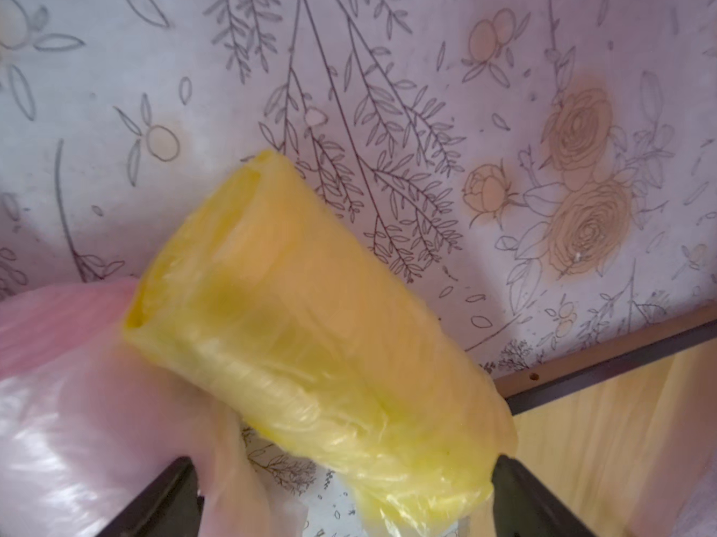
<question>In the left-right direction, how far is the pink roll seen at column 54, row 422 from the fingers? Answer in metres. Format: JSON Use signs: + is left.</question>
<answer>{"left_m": 0.064}</answer>
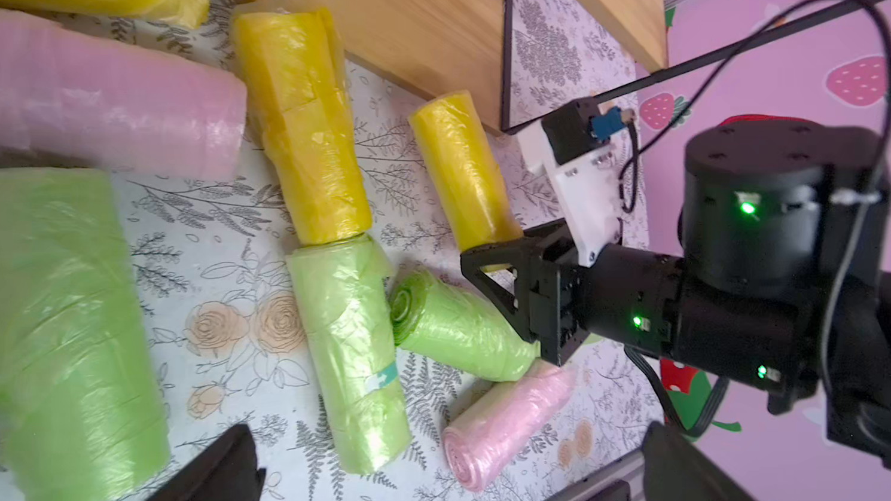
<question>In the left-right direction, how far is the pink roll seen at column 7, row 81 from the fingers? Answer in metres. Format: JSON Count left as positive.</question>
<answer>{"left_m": 0.182}</answer>
